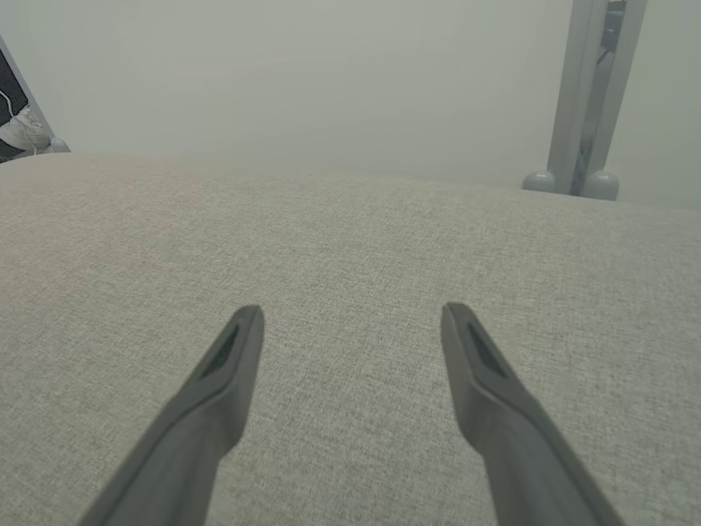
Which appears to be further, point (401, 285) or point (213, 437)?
point (401, 285)

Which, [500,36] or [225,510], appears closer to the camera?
[225,510]

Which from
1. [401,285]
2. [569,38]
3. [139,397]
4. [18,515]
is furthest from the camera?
[569,38]

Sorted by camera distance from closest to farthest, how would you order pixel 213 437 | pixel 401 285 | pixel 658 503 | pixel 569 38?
pixel 213 437 → pixel 658 503 → pixel 401 285 → pixel 569 38

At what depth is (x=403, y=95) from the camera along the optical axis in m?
0.589

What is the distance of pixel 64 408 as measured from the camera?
0.186 metres

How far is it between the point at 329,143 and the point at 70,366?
538mm

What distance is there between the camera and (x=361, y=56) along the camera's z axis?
581 mm

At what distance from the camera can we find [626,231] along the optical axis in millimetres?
259

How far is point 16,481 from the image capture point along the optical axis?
161 millimetres

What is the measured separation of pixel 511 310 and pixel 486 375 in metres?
0.131

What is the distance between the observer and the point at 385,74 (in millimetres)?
583

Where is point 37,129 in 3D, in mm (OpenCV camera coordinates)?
(-995, -424, 1380)

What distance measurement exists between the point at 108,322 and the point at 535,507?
22.6 centimetres

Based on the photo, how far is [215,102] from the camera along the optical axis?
2.362 ft

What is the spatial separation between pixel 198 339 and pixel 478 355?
0.515ft

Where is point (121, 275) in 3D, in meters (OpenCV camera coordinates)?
(-0.137, 0.008, 0.260)

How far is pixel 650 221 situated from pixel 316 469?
24.6cm

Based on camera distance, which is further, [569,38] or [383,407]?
[569,38]

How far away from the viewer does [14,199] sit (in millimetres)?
391

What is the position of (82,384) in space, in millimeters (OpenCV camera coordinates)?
(-121, 55, 195)

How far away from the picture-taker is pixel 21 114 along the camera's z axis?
1.348 metres

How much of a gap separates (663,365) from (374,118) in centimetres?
52.4
